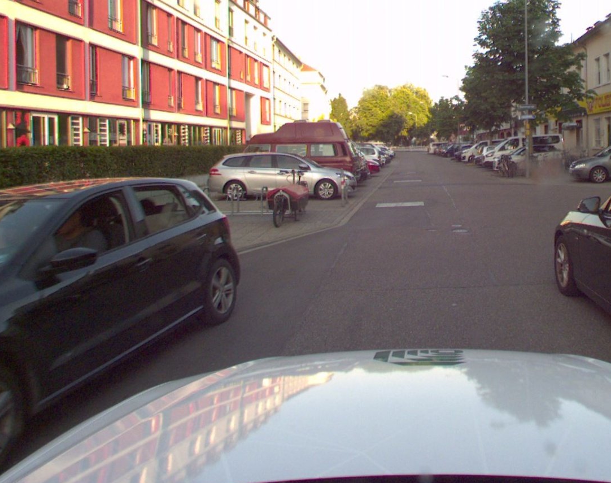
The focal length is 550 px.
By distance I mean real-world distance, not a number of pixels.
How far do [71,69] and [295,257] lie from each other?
22797 mm

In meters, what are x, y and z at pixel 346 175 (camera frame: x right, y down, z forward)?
(1.33, -1.98, 16.89)

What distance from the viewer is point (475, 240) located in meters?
8.46

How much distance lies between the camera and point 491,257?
7102 mm

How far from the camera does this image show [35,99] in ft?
80.8

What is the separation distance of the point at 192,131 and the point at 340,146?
2329 cm

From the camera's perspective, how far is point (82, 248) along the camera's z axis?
3.89m

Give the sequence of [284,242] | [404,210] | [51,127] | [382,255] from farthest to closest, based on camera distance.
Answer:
1. [51,127]
2. [404,210]
3. [284,242]
4. [382,255]

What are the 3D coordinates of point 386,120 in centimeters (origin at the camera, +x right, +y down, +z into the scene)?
(1111, -1604, 7223)

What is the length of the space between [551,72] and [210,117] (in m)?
27.2

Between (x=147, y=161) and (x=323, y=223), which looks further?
(x=147, y=161)

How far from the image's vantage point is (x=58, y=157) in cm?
1496

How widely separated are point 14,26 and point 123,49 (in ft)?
25.9

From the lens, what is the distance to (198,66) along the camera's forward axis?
40.5 m

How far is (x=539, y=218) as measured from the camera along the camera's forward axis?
10.4 meters

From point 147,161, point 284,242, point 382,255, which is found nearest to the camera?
point 382,255

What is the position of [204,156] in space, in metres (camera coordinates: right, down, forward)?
(-4.05, -3.60, 24.00)

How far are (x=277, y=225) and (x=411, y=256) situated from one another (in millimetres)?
4178

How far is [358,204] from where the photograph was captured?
50.4 ft

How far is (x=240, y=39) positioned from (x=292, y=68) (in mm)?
24759

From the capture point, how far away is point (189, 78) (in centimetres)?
3913

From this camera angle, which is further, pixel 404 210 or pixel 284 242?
pixel 404 210

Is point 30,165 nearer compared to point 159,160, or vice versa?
point 30,165
